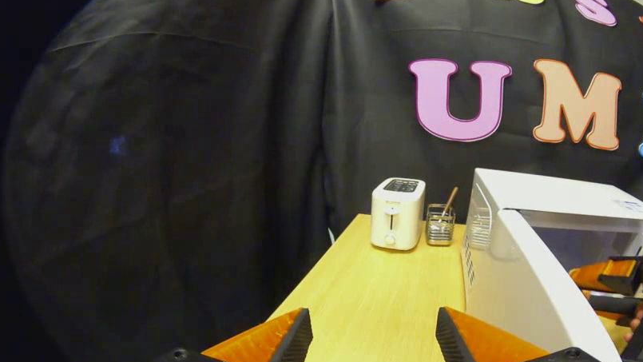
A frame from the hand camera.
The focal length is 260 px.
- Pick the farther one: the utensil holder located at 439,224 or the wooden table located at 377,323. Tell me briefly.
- It's the utensil holder.
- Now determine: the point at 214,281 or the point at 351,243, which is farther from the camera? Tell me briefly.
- the point at 351,243
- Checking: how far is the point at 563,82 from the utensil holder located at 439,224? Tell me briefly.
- Close to 643 mm.
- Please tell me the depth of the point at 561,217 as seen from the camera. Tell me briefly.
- I'd estimate 225 mm.
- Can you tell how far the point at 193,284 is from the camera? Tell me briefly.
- Looks like 476 mm.
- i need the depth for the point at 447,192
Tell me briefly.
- Its depth is about 769 mm.
